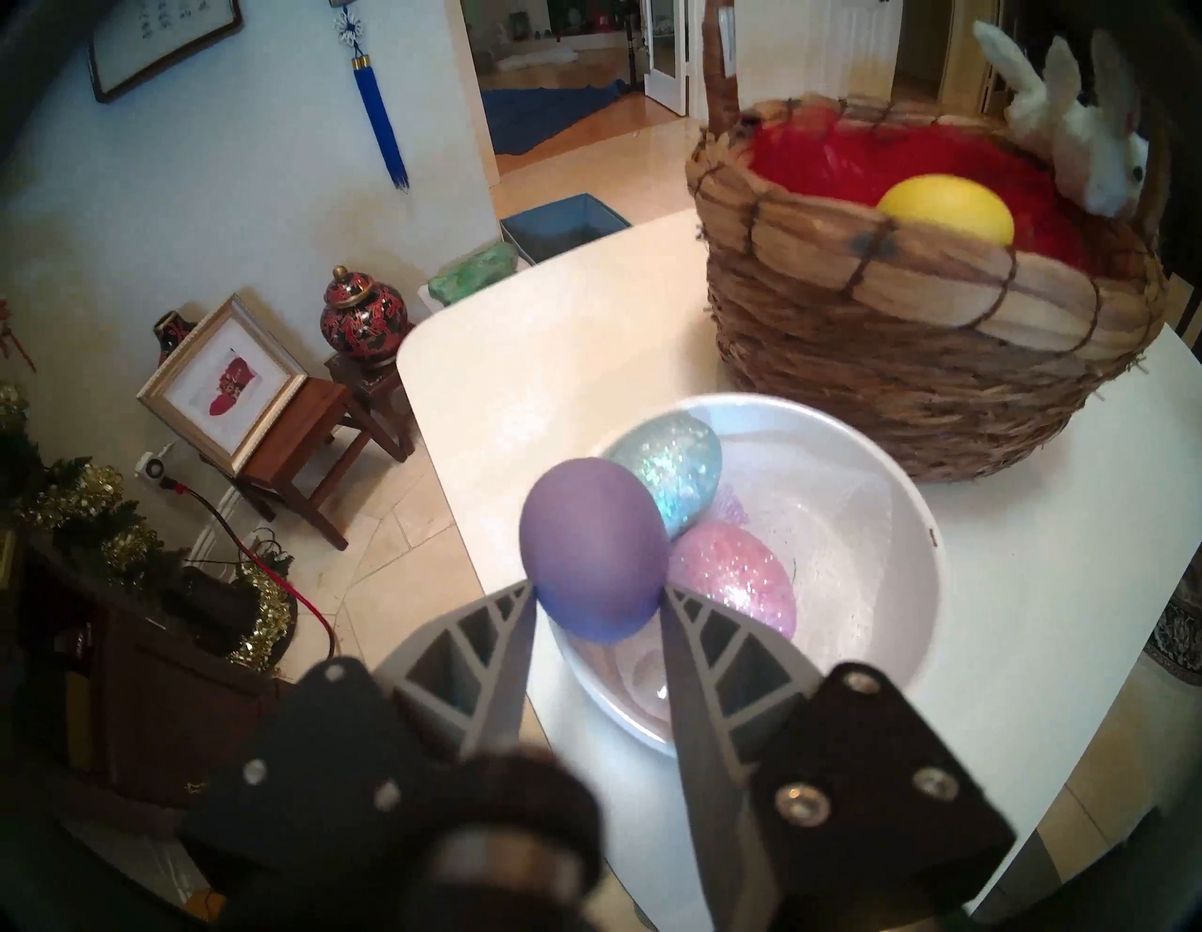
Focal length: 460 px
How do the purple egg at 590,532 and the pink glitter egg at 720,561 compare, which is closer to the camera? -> purple egg
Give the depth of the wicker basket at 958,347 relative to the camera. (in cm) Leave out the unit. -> 13.8
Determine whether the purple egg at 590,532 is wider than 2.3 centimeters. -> yes
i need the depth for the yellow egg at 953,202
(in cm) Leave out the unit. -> 13.9
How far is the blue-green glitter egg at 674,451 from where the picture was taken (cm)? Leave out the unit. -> 16.9
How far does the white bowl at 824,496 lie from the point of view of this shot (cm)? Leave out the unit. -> 18.8
